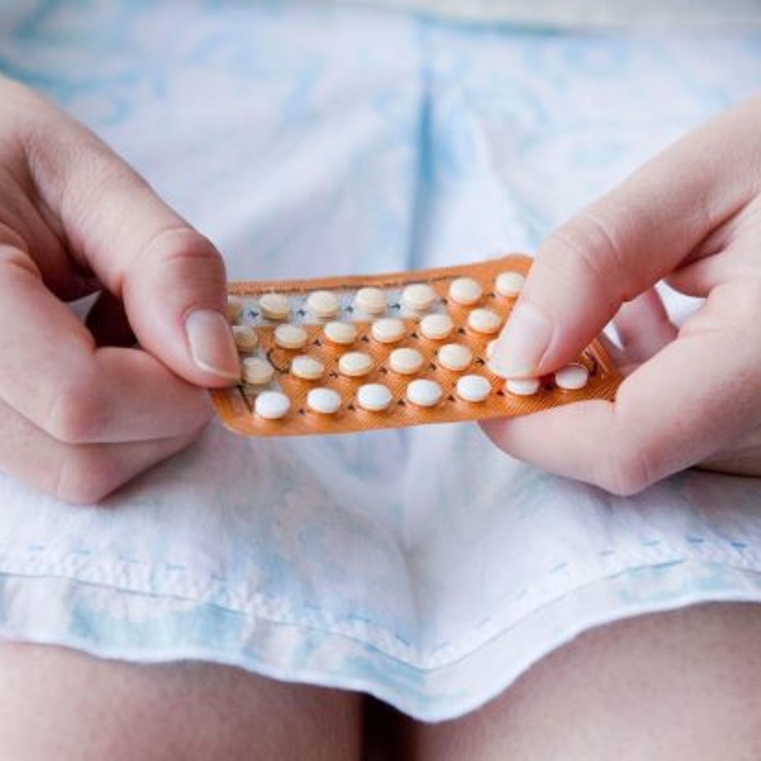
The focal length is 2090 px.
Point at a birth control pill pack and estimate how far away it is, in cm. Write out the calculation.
Position in the image: (387, 354)
Edges: (239, 354), (602, 347)
Span in pixels = sqrt((602 - 239)**2 + (354 - 347)**2) = 363 px
True span ~ 7.4 cm
Depth = focal length * true span / span in pixels = 2090 * 7.4 / 363 = 42.6 cm
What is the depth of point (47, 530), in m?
0.405
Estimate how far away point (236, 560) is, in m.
0.408
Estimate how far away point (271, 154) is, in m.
0.521
